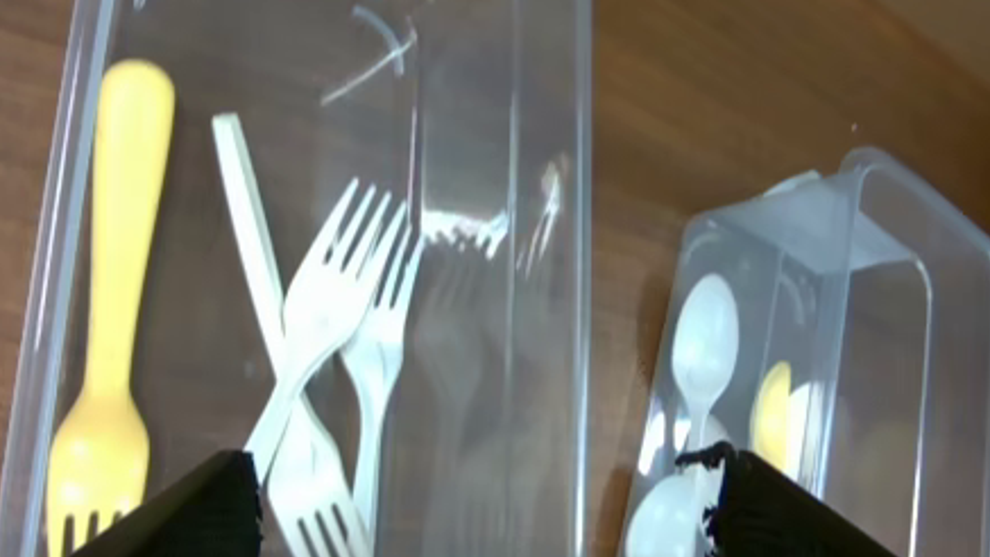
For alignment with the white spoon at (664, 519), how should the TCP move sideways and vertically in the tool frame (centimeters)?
To face the white spoon at (664, 519) head-on, the hand should translate 7.7 centimetres to the right and 18.8 centimetres down.
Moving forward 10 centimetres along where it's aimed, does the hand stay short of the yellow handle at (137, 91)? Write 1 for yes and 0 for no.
1
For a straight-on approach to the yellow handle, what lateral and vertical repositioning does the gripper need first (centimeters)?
The horizontal and vertical correction to target the yellow handle is 11.1 centimetres to the left and 0.9 centimetres up.
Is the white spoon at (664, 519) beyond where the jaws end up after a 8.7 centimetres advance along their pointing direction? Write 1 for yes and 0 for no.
1
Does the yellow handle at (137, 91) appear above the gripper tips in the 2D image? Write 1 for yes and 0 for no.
1.
